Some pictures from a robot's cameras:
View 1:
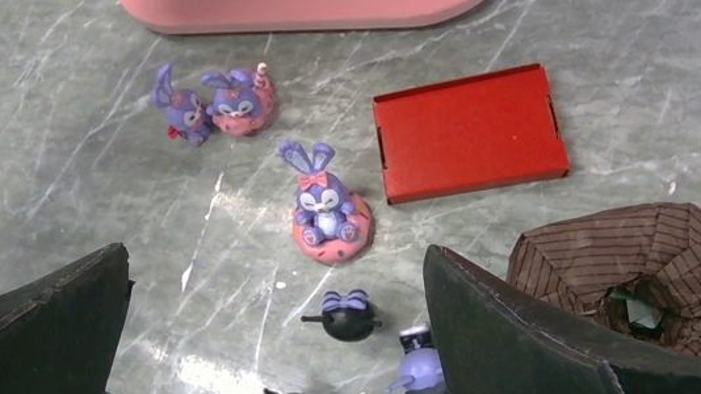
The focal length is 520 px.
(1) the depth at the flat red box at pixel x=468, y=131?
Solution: About 0.380 m.
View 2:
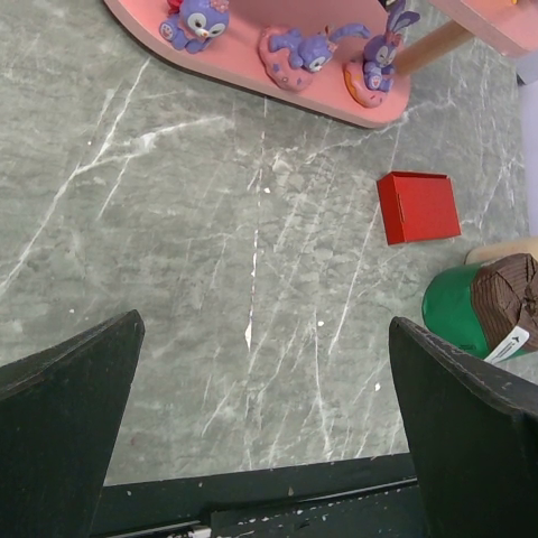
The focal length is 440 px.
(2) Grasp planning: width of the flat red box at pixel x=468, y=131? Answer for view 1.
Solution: About 0.085 m.
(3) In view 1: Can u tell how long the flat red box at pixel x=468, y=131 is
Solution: About 0.126 m.
